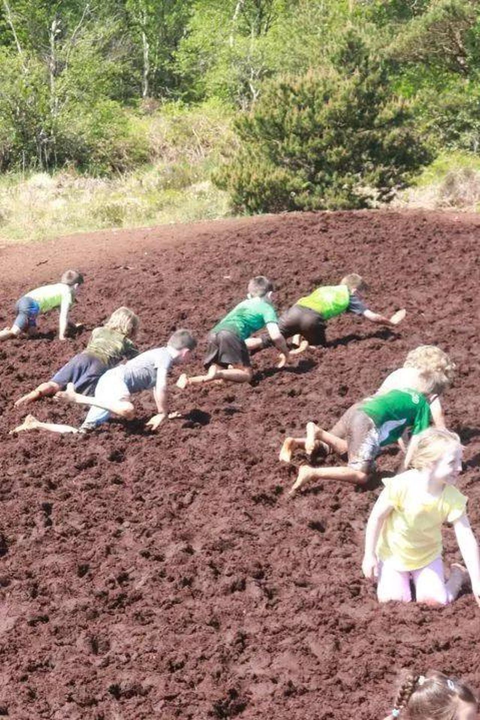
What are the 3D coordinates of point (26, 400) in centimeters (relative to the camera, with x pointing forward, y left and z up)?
(895, 204, -39)

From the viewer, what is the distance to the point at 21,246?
16.7 m

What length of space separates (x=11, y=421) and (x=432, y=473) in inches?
189

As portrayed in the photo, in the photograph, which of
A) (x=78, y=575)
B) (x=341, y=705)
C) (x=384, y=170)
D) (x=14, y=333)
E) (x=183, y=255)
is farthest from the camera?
(x=384, y=170)

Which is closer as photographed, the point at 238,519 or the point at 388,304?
the point at 238,519

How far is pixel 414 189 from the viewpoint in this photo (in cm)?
2173

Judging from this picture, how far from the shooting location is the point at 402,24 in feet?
115

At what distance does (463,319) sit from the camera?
11.6 metres

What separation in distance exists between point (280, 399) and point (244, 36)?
39.9 meters

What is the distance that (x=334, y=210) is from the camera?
18250mm

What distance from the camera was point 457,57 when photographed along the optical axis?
32250 millimetres

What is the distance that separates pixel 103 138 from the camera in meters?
31.2

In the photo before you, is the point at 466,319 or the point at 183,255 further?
the point at 183,255

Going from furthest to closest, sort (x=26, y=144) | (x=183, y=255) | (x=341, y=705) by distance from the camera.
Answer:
1. (x=26, y=144)
2. (x=183, y=255)
3. (x=341, y=705)

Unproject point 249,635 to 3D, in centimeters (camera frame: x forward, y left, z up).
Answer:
(530, -5, -157)

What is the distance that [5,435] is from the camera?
8.38 m

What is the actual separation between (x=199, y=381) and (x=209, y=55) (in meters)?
39.8

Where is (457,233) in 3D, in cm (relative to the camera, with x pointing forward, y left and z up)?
(1523, -355, 207)

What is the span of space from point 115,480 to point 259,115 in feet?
42.5

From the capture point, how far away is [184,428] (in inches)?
334

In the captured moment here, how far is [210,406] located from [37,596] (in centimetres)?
367

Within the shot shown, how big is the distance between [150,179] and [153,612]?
68.6ft

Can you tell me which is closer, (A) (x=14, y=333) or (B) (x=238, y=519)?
(B) (x=238, y=519)
